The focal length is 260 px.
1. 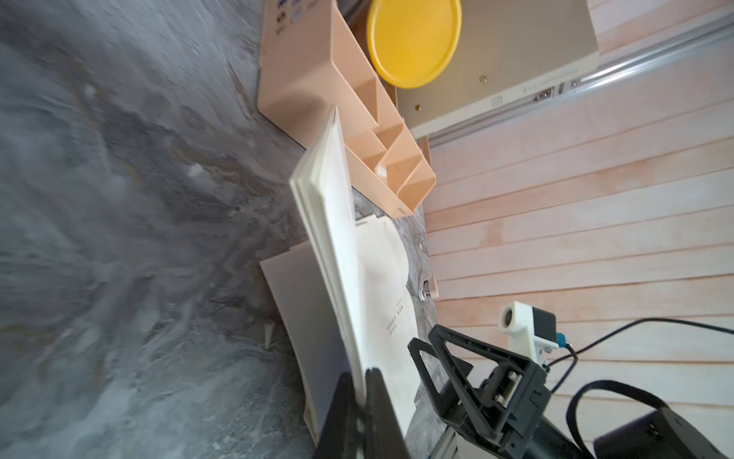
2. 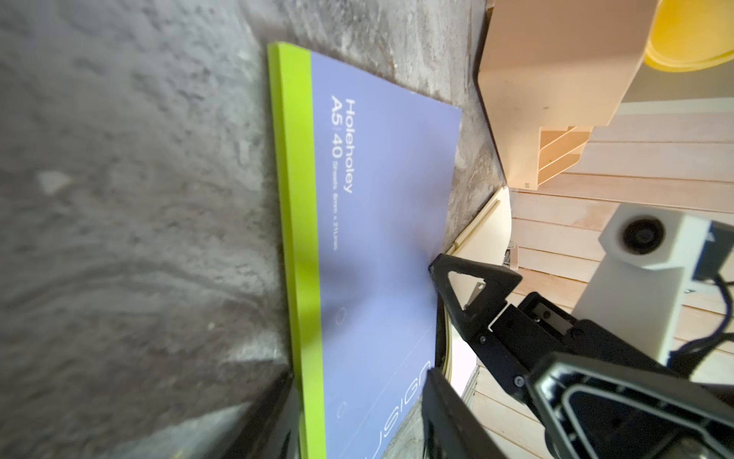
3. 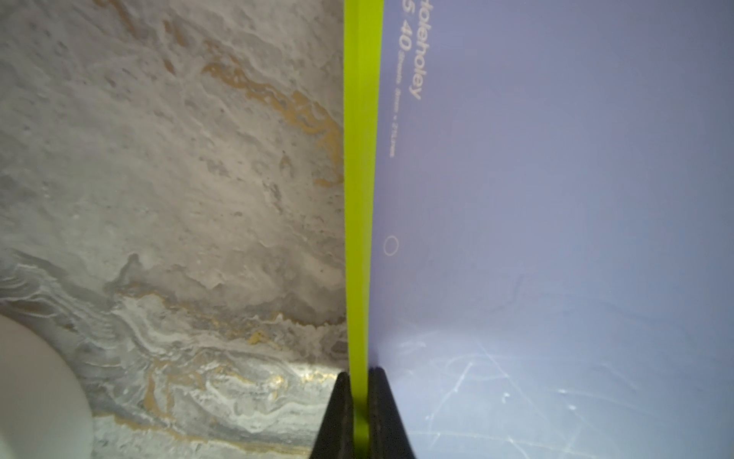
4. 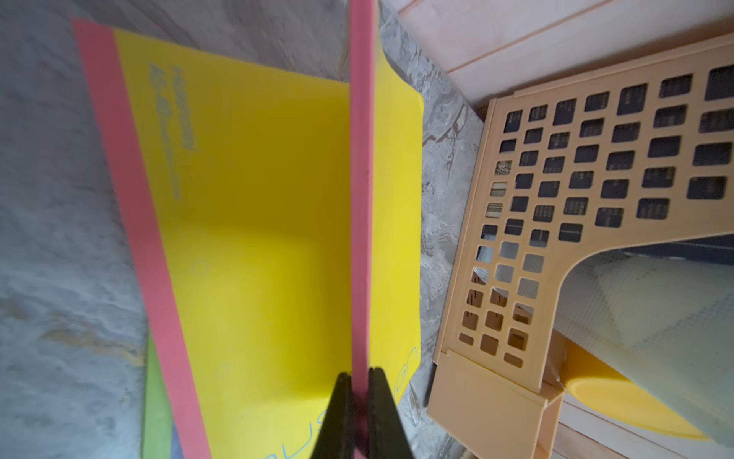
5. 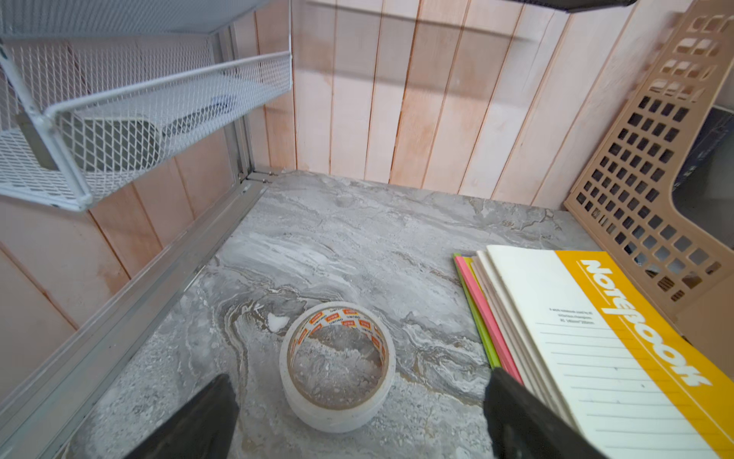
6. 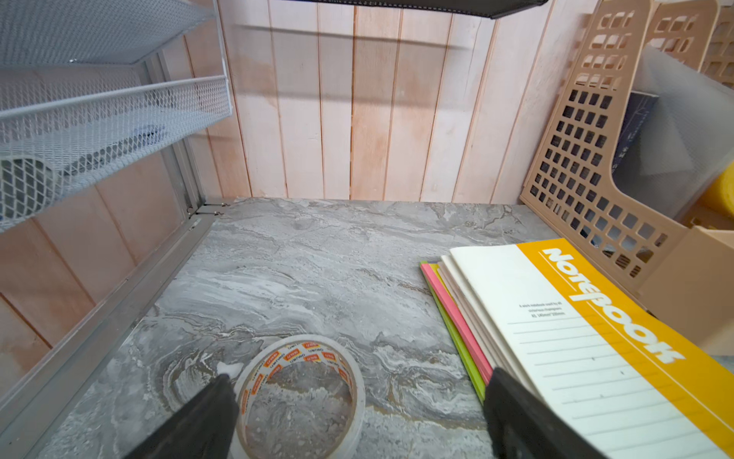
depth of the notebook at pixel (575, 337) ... 20.2 cm
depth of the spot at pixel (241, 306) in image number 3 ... 9.6 cm
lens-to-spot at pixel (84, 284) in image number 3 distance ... 9.1 cm
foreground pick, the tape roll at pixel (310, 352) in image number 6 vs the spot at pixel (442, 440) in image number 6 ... the spot at pixel (442, 440) in image number 6
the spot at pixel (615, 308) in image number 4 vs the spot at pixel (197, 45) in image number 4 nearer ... the spot at pixel (197, 45) in image number 4
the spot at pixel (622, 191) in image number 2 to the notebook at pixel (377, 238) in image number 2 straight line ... 75.9 cm
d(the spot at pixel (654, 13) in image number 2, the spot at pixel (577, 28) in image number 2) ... 3.3 cm
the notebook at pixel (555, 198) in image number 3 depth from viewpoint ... 8.6 cm
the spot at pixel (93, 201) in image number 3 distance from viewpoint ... 8.7 cm
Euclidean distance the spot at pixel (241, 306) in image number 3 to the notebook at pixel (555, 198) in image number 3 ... 11.6 cm
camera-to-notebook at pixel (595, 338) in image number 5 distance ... 21.6 cm
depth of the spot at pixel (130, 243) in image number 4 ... 10.0 cm
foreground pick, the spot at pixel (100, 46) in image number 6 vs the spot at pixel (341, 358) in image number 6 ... the spot at pixel (341, 358) in image number 6
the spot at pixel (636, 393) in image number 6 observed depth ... 17.3 cm
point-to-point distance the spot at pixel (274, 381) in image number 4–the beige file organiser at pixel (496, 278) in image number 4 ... 20.2 cm
